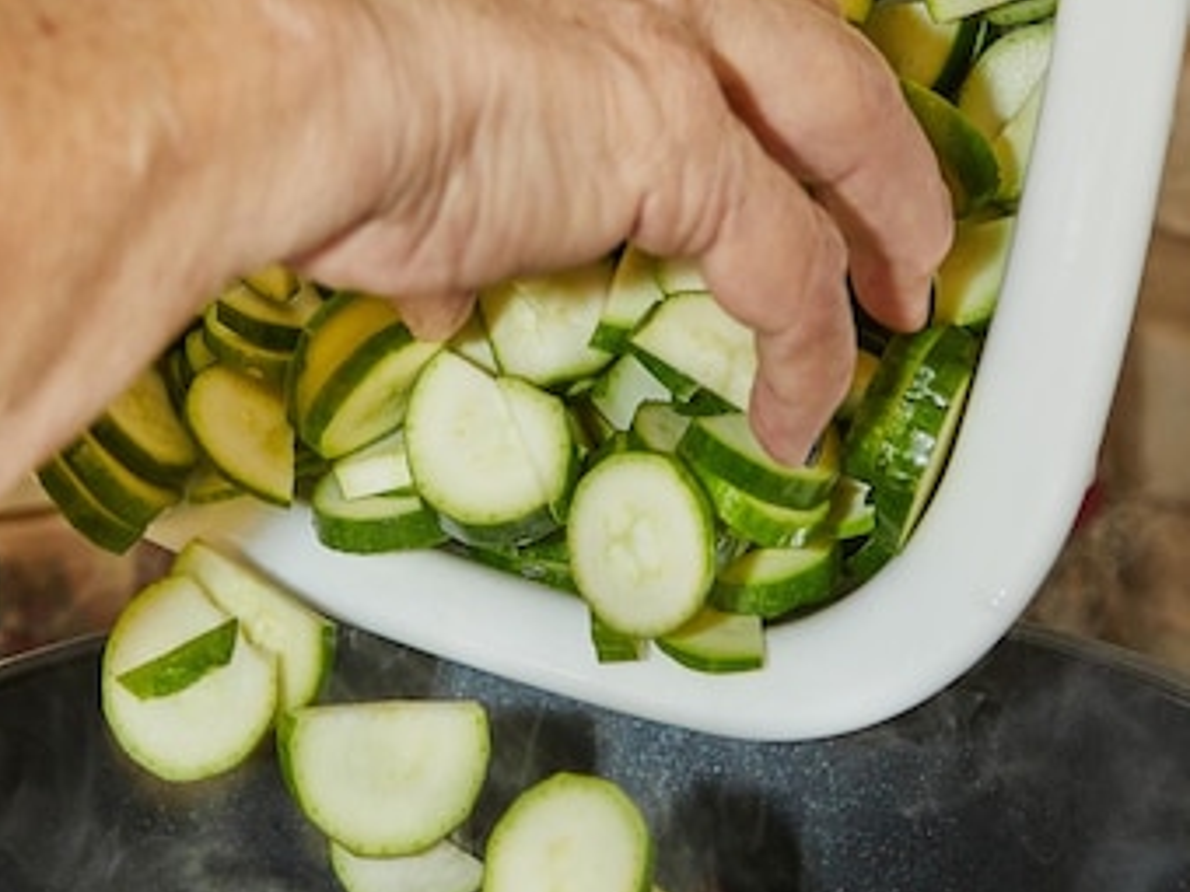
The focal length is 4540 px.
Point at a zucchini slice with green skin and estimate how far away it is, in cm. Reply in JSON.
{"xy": [911, 421], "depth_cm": 77.5}
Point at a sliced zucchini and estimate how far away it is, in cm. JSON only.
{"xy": [386, 771], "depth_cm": 81.5}
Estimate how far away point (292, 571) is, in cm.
81.3
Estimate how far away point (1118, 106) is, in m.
0.733
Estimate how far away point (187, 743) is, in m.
0.810
